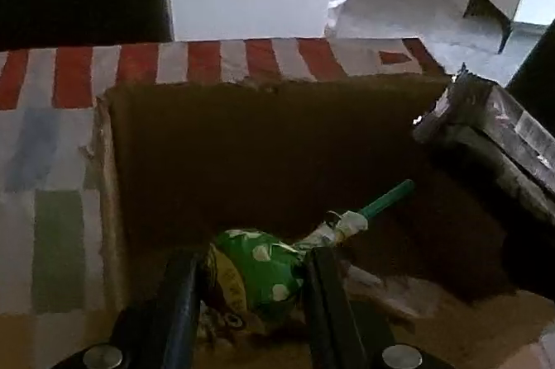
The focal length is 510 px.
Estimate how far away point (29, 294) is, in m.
0.32
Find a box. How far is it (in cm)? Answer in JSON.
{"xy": [194, 163], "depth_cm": 29.2}
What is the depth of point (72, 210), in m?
0.38
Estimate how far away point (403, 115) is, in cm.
30.2
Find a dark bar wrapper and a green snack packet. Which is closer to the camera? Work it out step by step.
Dark bar wrapper: at (474, 115), depth ≈ 14.3 cm
Green snack packet: at (254, 272), depth ≈ 11.2 cm
Depths: 11.2 < 14.3
Closer: green snack packet
